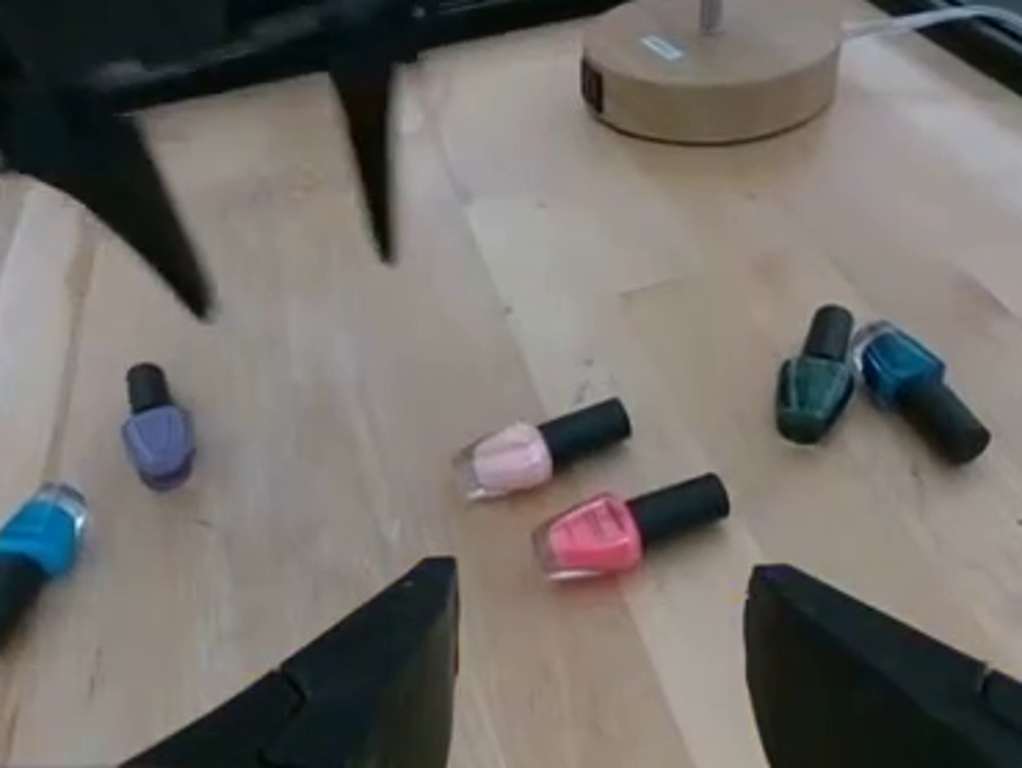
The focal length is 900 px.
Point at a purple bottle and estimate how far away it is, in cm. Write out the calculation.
Pixel: (156, 440)
Edges: (122, 426), (191, 426)
Span in the image = 191 - 122 = 69 px
True span ≈ 2.5 cm
Depth = focal length * true span / span in the image = 900 * 2.5 / 69 = 32.6 cm
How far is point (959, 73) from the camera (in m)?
0.492
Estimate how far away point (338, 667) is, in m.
0.074
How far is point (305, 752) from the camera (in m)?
0.061
